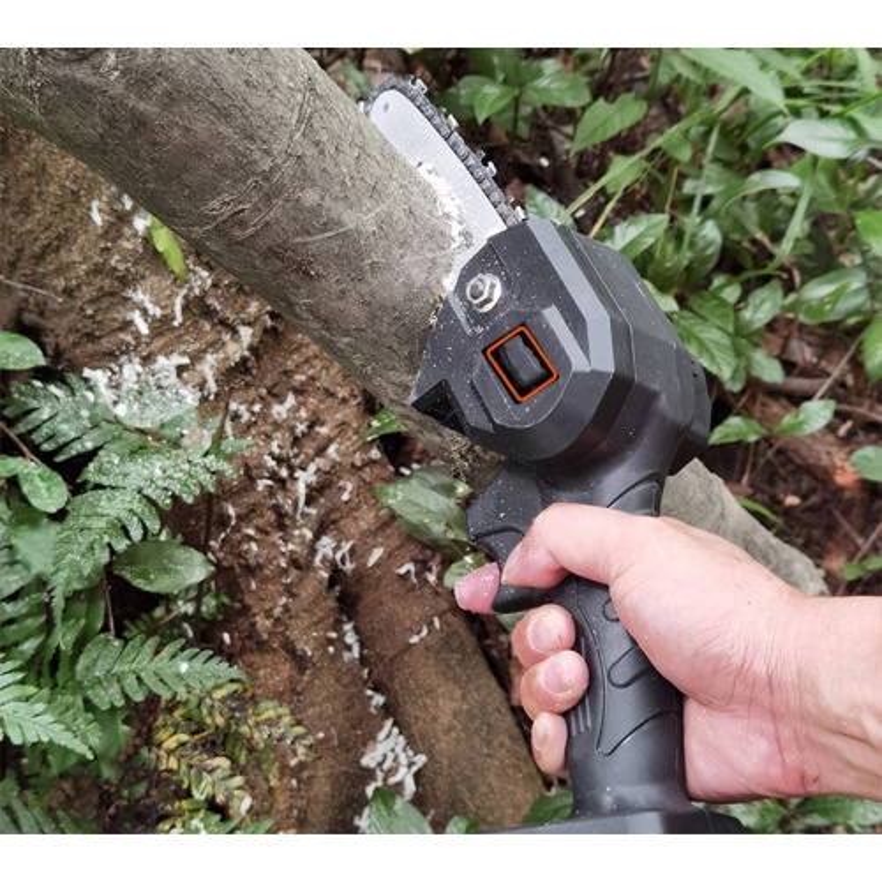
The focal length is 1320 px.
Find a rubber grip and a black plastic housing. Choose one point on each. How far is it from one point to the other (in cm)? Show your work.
Rubber grip: at (616, 667), depth ≈ 52.1 cm
Black plastic housing: at (586, 448), depth ≈ 51.0 cm
Difference in the image plane ≈ 8.7 cm
Depth difference = 52.1 - 51.0 = 1.1 cm
Total distance = √(difference in the image plane² + depth difference²) = √(8.7² + 1.1²) = 8.8 cm
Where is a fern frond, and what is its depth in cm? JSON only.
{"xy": [145, 671], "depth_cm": 60.2}
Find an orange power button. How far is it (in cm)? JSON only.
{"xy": [521, 364], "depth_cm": 50.8}
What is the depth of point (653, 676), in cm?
52.0
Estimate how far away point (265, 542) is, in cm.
69.3
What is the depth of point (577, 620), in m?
0.539
